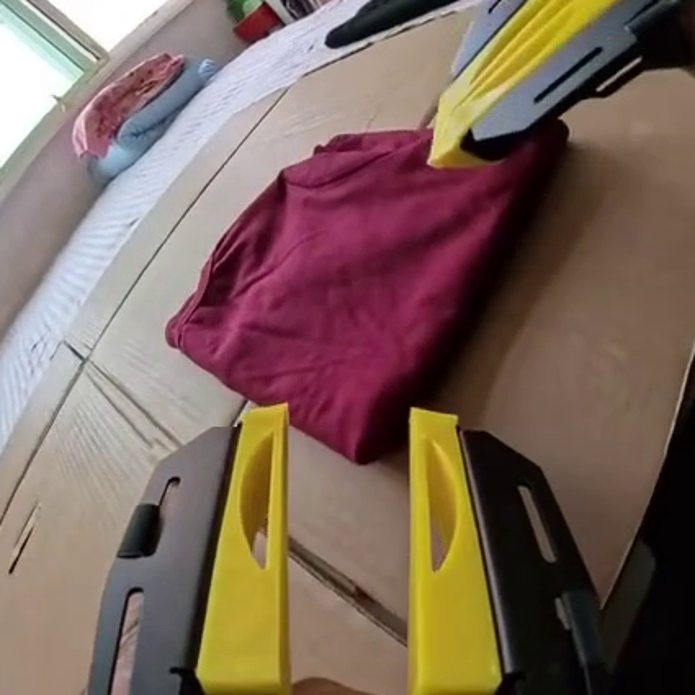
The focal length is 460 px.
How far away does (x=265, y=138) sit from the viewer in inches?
44.68

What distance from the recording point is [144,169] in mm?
2432

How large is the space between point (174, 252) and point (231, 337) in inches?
23.15

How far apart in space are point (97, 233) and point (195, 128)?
0.78 m

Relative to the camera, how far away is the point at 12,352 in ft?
7.67

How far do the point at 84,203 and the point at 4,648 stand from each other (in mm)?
3613

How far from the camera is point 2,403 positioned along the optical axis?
182.3 centimetres

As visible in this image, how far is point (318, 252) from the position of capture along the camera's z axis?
560 mm

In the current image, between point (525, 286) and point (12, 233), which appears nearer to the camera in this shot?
point (525, 286)

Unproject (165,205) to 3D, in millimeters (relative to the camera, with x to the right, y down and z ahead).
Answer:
(-587, -478, 1423)

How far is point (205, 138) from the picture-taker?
1.89 metres

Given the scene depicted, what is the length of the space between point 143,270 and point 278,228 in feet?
2.13

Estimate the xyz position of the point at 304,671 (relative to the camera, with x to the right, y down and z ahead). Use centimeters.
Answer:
(-3.2, 24.5, 29.5)

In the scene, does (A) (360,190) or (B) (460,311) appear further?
(A) (360,190)

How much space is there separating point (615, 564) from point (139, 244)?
4.764ft

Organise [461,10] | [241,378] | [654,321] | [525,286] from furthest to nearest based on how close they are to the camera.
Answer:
[461,10] > [241,378] > [525,286] > [654,321]

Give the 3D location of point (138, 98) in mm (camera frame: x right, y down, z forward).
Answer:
(-1433, -1781, 2831)

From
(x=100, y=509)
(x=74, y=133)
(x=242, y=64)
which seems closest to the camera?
(x=100, y=509)

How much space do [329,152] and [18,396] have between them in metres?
1.74

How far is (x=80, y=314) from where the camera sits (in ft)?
4.54

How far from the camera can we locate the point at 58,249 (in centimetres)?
330.3

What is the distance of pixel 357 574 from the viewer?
0.32m

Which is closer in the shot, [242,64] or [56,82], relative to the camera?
[242,64]
